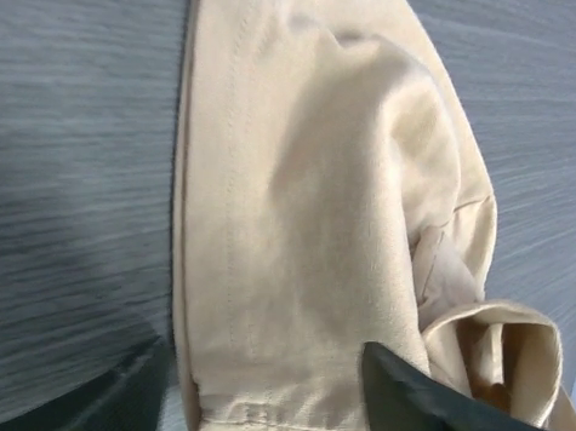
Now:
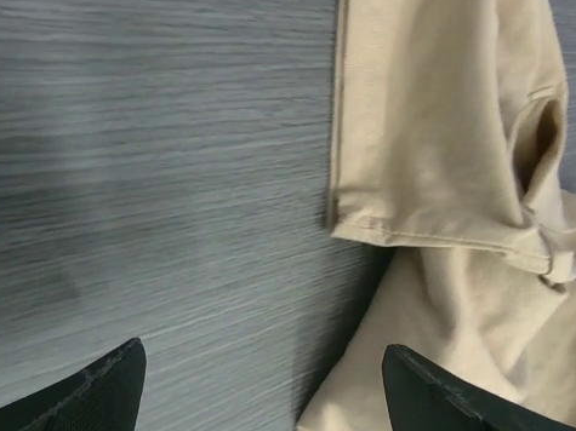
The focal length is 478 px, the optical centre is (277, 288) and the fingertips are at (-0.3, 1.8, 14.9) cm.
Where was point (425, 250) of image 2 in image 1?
out of view
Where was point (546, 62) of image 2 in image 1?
[469, 176]
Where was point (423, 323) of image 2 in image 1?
out of view
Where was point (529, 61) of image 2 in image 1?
[449, 180]
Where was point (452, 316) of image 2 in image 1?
out of view
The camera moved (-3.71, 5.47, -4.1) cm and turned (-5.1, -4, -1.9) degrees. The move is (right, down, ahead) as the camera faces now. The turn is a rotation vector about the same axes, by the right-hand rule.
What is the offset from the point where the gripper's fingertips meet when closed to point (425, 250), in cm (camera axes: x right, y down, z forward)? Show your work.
Same point in image 1: out of view, so can't triangulate
Estimated depth ≈ 21.0 cm
Right of the camera = (x − centre x) × depth ÷ focal length = (425 − 277) × 21.0 ÷ 478 = 6.5 cm
Down from the camera = (y − centre y) × depth ÷ focal length = (250 − 288) × 21.0 ÷ 478 = -1.7 cm
Offset = (right, down, depth) − fingertips = (6.5, -1.7, 21.0) − (-0.3, 1.8, 14.9) = (6.8, -3.5, 6.1) cm
Between the fingers? no
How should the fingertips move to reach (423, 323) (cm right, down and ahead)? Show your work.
Same point in image 1: out of view, so can't triangulate
Estimated depth ≈ 21.2 cm
Right of the camera = (x − centre x) × depth ÷ focal length = (423 − 277) × 21.2 ÷ 478 = 6.5 cm
Down from the camera = (y − centre y) × depth ÷ focal length = (323 − 288) × 21.2 ÷ 478 = 1.6 cm
Offset = (right, down, depth) − fingertips = (6.5, 1.6, 21.2) − (-0.3, 1.8, 14.9) = (6.8, -0.2, 6.3) cm
Between the fingers? no
